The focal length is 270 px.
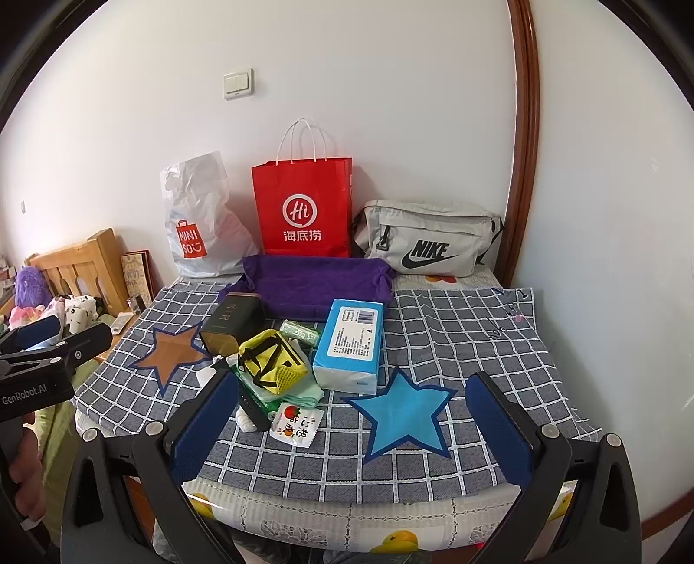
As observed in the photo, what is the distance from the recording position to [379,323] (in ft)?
1.410

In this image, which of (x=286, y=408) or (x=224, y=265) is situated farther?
(x=224, y=265)

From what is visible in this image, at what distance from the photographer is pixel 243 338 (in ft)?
1.386

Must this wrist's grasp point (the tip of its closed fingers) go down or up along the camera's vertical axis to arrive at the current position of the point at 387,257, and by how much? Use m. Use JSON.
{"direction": "up", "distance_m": 0.129}

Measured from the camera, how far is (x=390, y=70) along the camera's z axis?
51.3 centimetres

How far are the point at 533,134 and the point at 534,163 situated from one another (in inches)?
3.44

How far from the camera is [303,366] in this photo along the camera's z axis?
36.4 cm

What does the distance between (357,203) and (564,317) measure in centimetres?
63.3

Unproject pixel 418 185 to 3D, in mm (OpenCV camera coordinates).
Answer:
(184, -306, 689)

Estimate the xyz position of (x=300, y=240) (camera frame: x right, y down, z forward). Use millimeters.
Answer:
(-132, -139, 659)

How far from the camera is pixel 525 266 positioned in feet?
2.236

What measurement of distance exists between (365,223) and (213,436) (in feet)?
2.150

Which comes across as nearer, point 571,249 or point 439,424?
point 439,424

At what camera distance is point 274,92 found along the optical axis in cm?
54.5

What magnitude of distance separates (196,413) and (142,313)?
25.12 inches

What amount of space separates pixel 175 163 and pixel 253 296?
585 millimetres

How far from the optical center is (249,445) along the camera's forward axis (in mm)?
300

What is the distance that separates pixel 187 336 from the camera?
46.6cm

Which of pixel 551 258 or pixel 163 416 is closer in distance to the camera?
pixel 163 416

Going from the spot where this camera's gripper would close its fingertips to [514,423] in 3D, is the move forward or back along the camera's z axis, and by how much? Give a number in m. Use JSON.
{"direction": "back", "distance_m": 0.063}

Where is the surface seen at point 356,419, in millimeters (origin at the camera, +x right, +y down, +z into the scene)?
(6, 170, 340)

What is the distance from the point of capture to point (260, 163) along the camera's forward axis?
65.9 cm

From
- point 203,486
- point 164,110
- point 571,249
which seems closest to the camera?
point 203,486

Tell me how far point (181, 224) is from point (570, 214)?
94.3 centimetres

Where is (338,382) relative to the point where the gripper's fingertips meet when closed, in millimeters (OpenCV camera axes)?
(-21, 89, 242)

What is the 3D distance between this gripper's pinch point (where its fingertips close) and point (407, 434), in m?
0.250

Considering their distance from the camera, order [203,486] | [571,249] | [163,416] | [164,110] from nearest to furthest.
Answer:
[203,486]
[163,416]
[571,249]
[164,110]
